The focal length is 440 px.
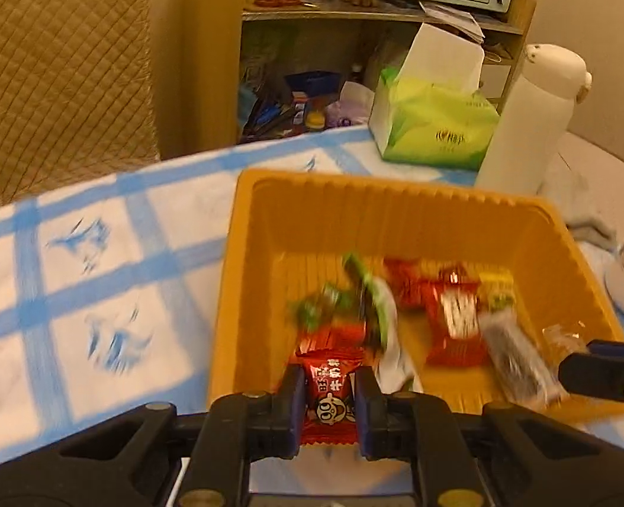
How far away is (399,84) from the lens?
0.46 m

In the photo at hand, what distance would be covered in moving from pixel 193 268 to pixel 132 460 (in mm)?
281

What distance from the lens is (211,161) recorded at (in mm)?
450

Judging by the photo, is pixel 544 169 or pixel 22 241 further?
pixel 544 169

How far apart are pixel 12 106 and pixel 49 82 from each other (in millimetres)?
98

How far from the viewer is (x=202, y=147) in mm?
1131

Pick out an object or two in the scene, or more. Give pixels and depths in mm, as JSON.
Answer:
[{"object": "orange tray", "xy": [249, 272], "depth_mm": 276}, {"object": "red packet", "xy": [332, 387], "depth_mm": 139}, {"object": "blue-check cloth", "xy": [48, 295], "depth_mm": 301}]

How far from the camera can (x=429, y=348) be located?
309 millimetres

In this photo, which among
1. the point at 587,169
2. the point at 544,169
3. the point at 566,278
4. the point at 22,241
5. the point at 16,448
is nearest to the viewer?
the point at 16,448

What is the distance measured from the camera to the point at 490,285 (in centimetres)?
35.8

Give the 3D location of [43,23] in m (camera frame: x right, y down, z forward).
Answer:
(-0.562, -0.478, 0.701)

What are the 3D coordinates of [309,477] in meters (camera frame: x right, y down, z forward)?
(-0.003, 0.130, 0.234)

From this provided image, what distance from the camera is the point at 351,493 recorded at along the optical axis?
0.749 feet

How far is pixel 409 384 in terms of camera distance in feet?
0.86

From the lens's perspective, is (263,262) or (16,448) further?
(263,262)

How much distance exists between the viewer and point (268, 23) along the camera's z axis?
114.3 centimetres

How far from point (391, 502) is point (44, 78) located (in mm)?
1015

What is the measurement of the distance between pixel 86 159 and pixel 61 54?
0.26 meters
